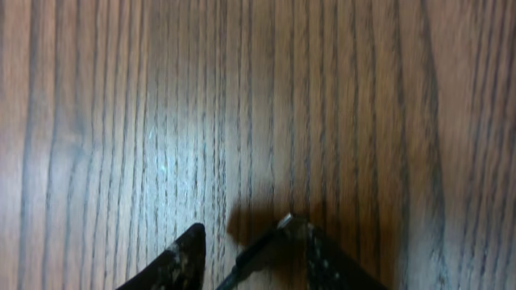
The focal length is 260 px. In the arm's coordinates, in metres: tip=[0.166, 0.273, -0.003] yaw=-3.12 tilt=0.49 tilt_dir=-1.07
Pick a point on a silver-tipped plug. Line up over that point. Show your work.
Silver-tipped plug: at (284, 219)
Where the gripper would land: (261, 230)
Offset right in the image ≈ 0.008 m
Offset up in the image ≈ 0.006 m
Image right, in the arm's axes = (cos(yaw), sin(yaw)) = (cos(-3.12), sin(-3.12)) = (-1.000, -0.022)
Image up, in the arm's axes = (-sin(yaw), cos(yaw)) = (0.022, -1.000)
Move = offset right × image right + offset up × image up = 0.008 × (-1.000, -0.022) + 0.006 × (0.022, -1.000) = (-0.008, -0.006) m
Target = tip + move = (0.166, 0.273) + (-0.008, -0.006) = (0.158, 0.267) m
Distance to move = √((-0.008)² + (-0.006)²) = 0.010 m
Lined up already (within 0.02 m)? 0.010 < 0.02, so yes
